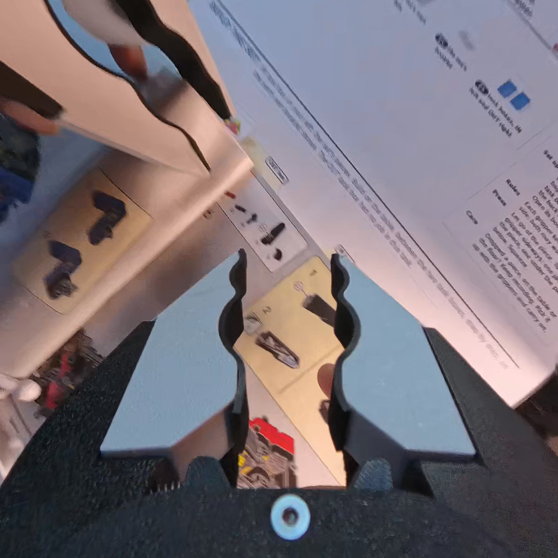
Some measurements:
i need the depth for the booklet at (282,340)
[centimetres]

Looks like 16.3 cm.

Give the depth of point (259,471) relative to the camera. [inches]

Approximately 6.2 in.

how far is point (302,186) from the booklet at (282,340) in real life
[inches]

Roughly 3.2 in.

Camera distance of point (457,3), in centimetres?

Around 18.6 cm.

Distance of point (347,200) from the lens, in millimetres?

About 174 mm from the camera.

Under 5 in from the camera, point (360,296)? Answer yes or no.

Yes

